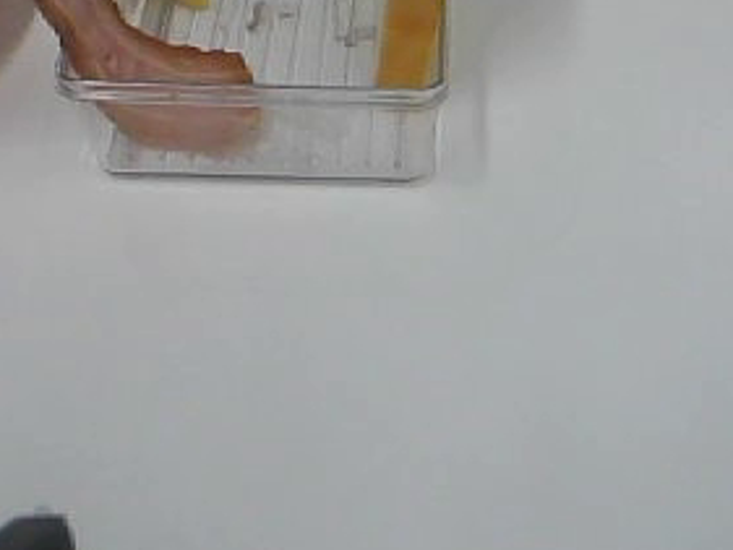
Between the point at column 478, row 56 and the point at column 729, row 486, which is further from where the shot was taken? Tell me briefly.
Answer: Looks like the point at column 478, row 56.
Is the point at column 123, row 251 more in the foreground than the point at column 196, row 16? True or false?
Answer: True.
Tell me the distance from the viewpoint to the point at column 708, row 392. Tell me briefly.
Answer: 41 cm, roughly.
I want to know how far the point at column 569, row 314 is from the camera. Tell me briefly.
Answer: I'd estimate 43 cm.
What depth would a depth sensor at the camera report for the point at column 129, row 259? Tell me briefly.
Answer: Roughly 45 cm from the viewpoint.
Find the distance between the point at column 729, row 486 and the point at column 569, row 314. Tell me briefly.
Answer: 8 cm
